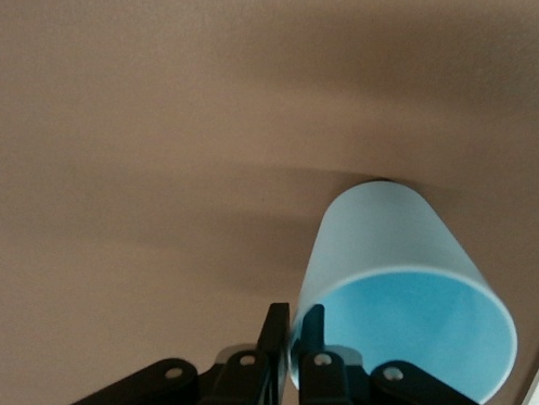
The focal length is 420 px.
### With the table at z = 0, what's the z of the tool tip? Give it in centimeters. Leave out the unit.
6.3

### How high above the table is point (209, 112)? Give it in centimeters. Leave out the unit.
0.0

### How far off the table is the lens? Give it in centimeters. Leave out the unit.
19.2

